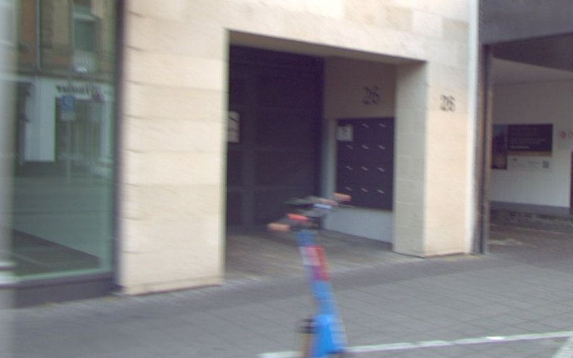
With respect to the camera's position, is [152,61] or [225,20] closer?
[152,61]

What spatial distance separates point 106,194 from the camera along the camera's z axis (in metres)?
6.65

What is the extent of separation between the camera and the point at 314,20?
7863 mm

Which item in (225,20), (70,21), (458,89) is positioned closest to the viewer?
(225,20)

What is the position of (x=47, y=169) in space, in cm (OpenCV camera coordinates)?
(-316, -12, 930)

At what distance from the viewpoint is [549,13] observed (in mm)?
8858

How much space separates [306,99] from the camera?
39.1 ft

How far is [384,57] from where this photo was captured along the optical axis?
935 centimetres

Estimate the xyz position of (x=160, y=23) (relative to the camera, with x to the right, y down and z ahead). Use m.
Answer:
(-1.22, -1.46, 6.70)

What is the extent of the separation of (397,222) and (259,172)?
433cm

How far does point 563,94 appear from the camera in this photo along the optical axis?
47.1 ft

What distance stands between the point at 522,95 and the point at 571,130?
145cm

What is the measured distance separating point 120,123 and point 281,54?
534 cm

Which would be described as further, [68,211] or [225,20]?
[68,211]

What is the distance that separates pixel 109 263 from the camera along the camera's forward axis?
6.68 meters

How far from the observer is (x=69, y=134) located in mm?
8677

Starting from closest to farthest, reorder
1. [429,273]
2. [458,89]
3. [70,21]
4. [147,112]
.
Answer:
[147,112]
[429,273]
[70,21]
[458,89]

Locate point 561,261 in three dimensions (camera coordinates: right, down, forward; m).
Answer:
(3.80, 1.09, 9.37)

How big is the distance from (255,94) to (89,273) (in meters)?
4.95

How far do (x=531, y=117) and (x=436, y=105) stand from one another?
6.69m

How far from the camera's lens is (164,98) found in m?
6.76

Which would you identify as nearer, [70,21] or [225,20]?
[225,20]

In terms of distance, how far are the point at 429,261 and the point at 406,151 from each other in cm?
157
